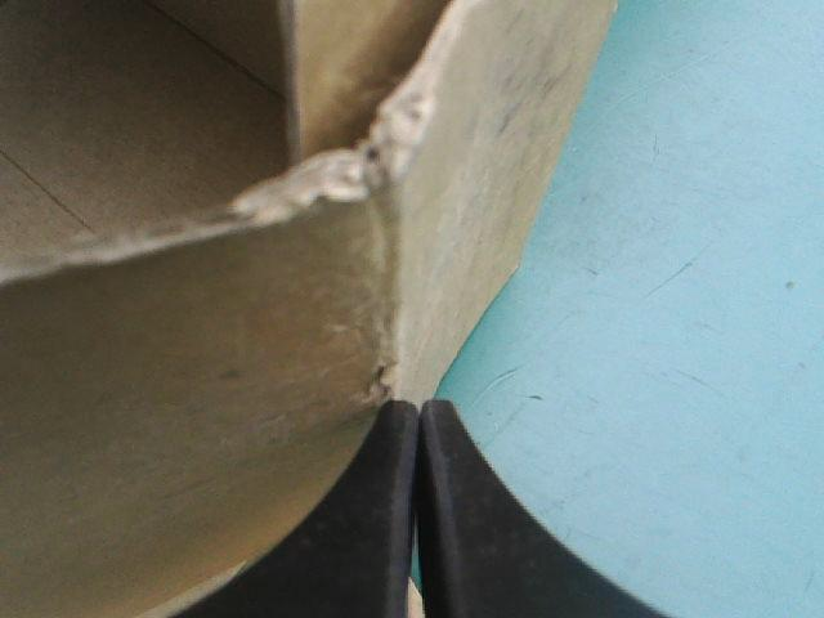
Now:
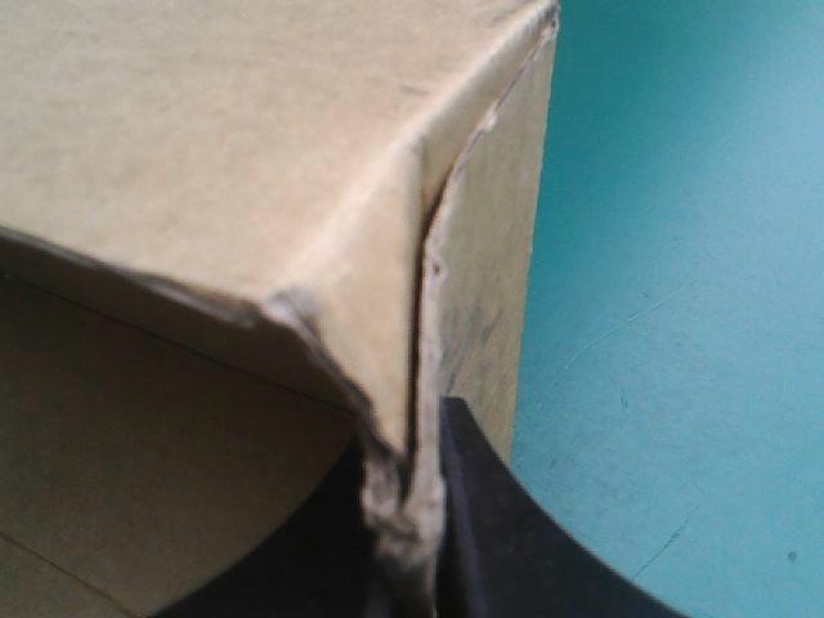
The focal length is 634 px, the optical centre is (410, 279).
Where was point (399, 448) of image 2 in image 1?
moved
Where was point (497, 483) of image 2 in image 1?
on the gripper
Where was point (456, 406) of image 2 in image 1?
on the gripper
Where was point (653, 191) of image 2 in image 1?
out of view
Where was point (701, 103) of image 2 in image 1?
out of view
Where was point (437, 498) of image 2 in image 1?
moved
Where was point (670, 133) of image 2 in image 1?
out of view
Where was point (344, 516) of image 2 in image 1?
on the gripper
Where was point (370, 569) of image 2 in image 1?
on the gripper
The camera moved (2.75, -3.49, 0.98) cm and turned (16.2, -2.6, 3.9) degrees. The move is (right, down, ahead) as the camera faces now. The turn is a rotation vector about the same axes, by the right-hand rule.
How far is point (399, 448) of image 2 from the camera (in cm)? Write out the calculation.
Match in image 1: it moved, so can't triangulate
Depth ~ 9.0 cm
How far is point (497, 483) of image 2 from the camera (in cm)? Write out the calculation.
Match in image 1: it moves with the camera, so can't triangulate
Depth ~ 8.8 cm
